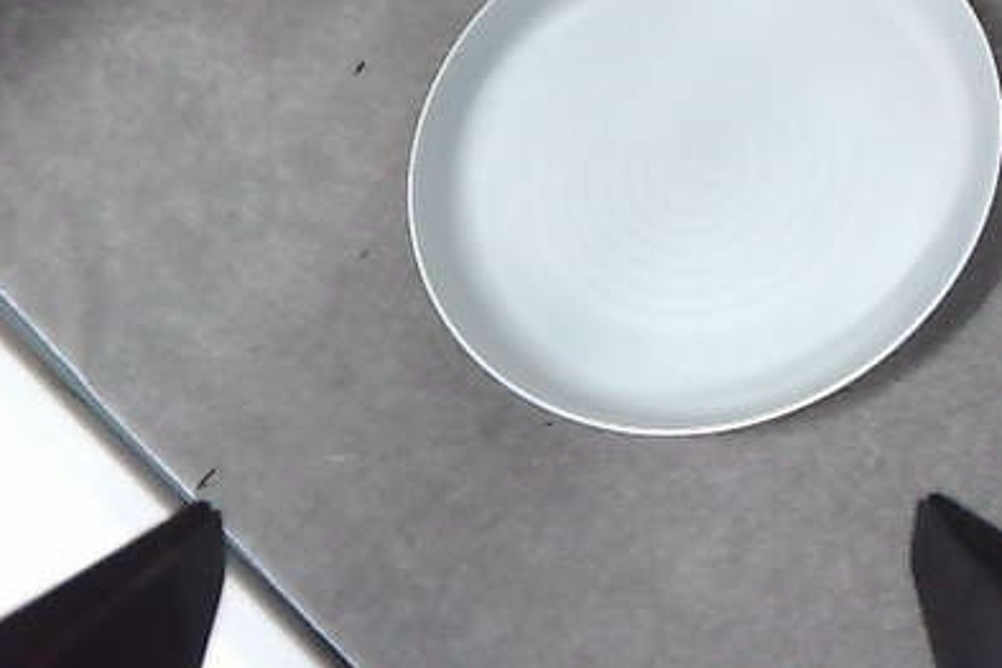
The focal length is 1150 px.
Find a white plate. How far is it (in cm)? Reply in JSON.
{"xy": [710, 141], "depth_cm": 36.7}
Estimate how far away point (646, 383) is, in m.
0.342
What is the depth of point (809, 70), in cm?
36.4
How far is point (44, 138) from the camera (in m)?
0.469
